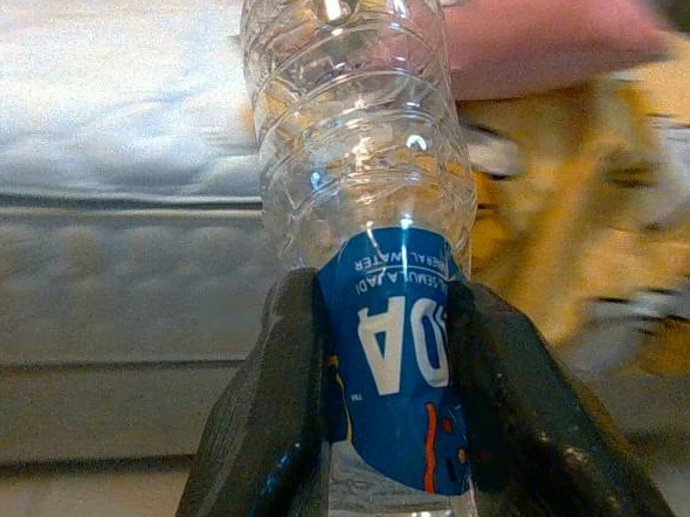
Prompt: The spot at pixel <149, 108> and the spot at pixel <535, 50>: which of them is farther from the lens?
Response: spot at pixel <149, 108>

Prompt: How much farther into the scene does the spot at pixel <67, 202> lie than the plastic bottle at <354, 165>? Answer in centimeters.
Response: 30.7

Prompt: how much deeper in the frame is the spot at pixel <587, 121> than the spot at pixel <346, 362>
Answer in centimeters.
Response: 31.1

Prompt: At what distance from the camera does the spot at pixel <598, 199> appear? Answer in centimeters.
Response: 38.8

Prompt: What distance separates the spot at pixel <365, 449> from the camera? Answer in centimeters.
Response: 7.6

